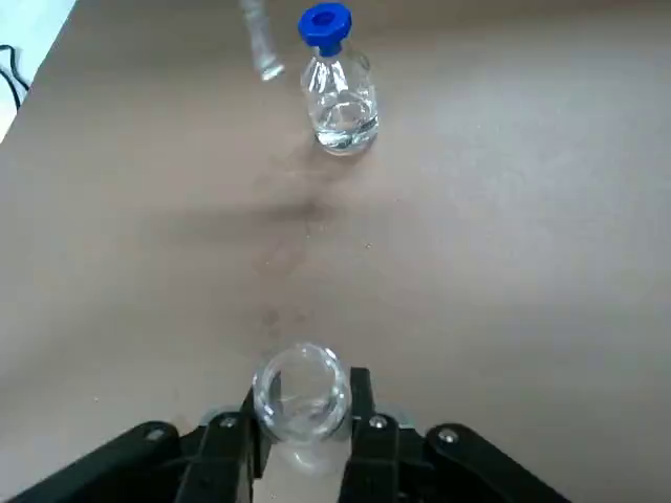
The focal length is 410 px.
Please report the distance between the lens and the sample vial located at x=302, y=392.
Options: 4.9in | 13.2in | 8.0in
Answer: 4.9in
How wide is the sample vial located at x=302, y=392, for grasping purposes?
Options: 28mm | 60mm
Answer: 28mm
